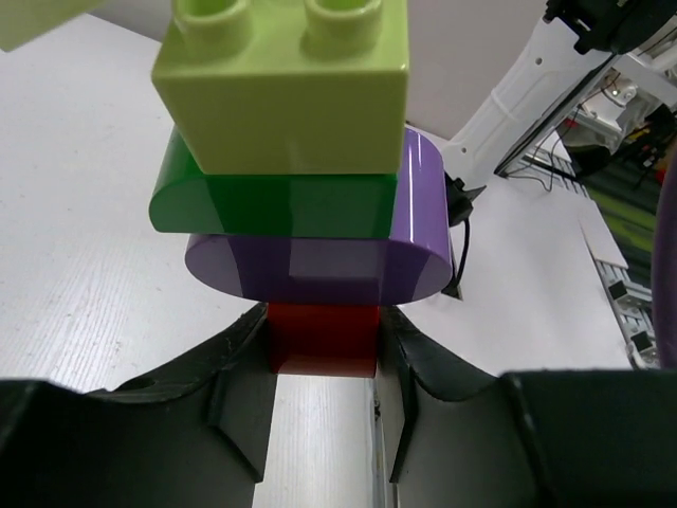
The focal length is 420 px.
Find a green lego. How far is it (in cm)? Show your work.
Position in the image: (290, 87)
Edge pixels: (157, 87), (405, 87)
Span in pixels = 405 - 157 = 248 px
Physical span ≈ 3.3 cm
Depth = focal length * physical span / span in pixels = 420 * 3.3 / 248 = 5.6 cm
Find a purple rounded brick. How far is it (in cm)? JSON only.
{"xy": [403, 269], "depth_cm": 9.6}
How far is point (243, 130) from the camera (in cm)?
6.1
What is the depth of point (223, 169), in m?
0.07
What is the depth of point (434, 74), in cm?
75.2
